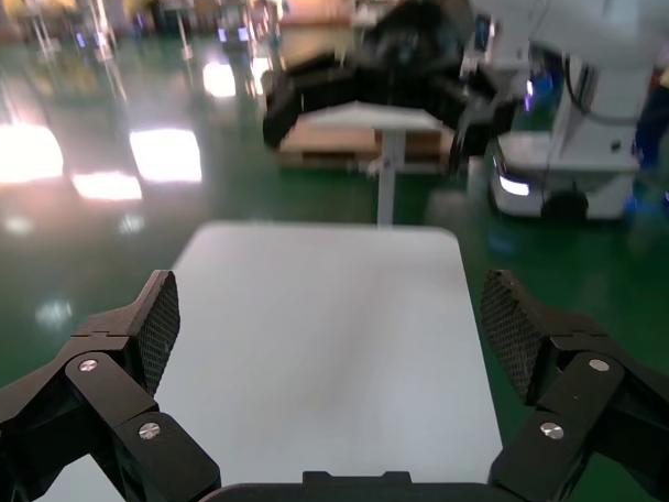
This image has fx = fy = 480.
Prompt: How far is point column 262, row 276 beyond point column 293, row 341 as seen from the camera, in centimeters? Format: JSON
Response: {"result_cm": 12.4}

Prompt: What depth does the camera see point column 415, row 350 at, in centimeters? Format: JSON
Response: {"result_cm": 78.3}

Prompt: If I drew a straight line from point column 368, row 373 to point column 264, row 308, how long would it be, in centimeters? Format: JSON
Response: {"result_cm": 21.5}

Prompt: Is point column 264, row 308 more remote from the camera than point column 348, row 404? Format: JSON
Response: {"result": true}

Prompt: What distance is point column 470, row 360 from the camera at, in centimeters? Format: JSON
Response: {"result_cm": 77.5}

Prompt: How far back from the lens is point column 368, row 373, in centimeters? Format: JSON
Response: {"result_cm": 73.4}

